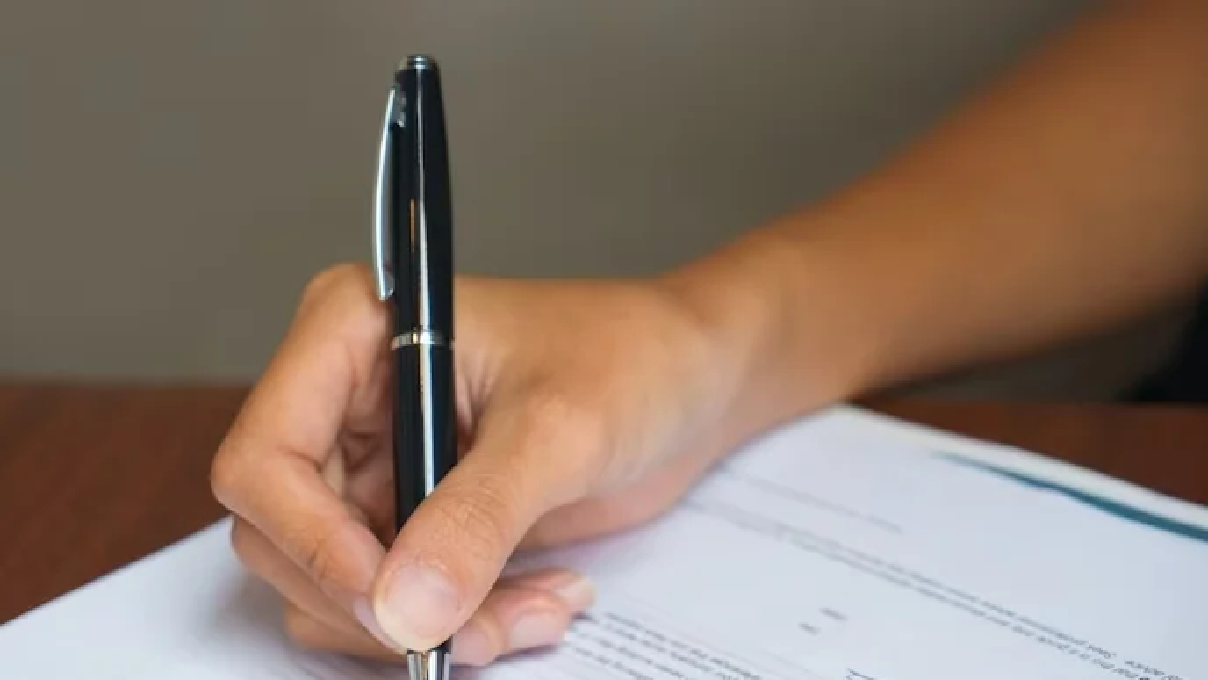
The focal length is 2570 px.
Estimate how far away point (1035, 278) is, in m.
0.59
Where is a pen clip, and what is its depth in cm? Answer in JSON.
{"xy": [385, 194], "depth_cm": 48.8}
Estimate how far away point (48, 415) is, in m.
0.57
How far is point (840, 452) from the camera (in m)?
0.53
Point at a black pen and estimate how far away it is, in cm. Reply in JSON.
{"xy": [417, 324], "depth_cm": 46.8}
